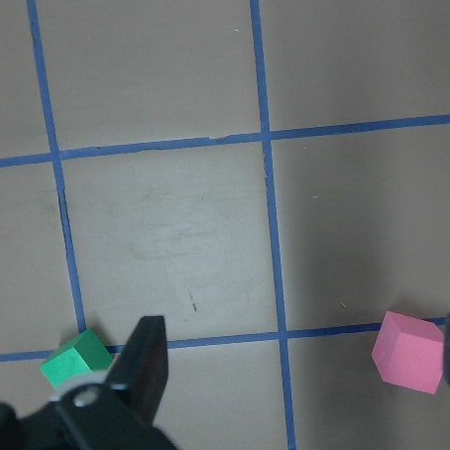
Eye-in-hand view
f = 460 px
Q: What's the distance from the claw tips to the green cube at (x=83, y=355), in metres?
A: 0.438 m
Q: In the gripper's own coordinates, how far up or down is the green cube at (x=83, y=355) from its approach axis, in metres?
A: 0.194 m down
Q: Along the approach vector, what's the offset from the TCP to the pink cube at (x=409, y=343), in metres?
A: 0.306 m
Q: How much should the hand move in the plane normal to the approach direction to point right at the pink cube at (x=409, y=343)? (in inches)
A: 5.0 in right / 6.6 in down
